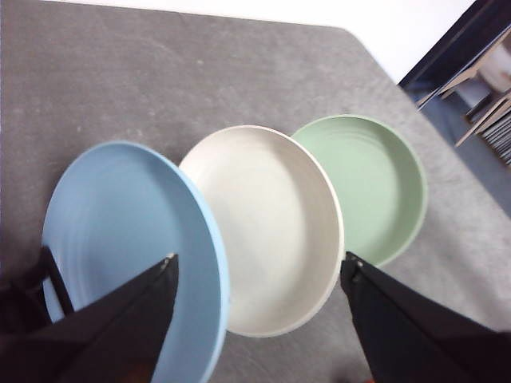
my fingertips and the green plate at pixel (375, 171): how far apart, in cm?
36.6
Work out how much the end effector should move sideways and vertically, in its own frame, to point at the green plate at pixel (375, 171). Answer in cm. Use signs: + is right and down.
14.6, 6.7
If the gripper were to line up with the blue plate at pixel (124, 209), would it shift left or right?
left
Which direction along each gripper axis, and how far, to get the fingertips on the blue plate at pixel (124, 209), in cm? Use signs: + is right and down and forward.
-11.5, 4.9, 16.7
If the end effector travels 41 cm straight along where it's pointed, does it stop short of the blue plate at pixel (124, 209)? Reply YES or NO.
NO
